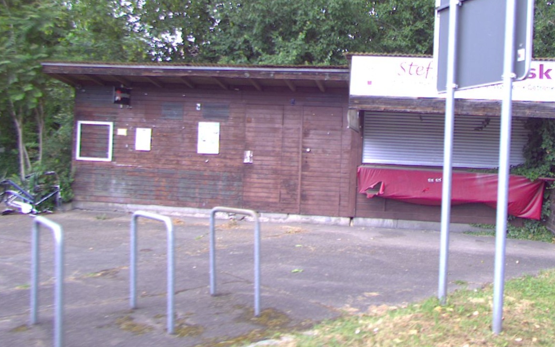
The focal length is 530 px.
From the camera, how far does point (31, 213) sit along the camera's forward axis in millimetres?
10699

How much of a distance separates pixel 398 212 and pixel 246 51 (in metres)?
4.91

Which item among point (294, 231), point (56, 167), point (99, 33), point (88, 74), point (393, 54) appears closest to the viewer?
point (393, 54)

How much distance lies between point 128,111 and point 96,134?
2.79 feet

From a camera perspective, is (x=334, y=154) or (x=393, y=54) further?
(x=334, y=154)

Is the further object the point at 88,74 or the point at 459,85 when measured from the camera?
the point at 88,74

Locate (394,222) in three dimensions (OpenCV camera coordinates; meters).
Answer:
(2.22, 0.89, 9.74)

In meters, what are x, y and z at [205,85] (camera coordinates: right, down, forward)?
(-1.41, -1.67, 10.59)

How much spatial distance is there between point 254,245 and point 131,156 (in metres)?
4.29

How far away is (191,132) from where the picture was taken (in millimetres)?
10651

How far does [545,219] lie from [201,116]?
6.78m

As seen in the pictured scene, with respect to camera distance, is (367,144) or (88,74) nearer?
(367,144)

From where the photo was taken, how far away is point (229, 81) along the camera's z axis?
34.0 feet

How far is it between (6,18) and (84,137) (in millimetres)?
2539

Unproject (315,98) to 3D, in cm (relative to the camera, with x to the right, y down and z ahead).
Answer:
(75, -140, 1006)

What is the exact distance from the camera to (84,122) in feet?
36.8

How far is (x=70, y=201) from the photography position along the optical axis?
11394mm

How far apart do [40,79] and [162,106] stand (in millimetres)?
2344

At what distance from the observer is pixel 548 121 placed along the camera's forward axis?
793 centimetres

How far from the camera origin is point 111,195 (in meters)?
11.1

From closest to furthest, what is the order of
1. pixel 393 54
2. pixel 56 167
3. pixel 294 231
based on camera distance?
pixel 393 54
pixel 294 231
pixel 56 167

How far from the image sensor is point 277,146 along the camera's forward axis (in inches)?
403

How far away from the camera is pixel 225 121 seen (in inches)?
414
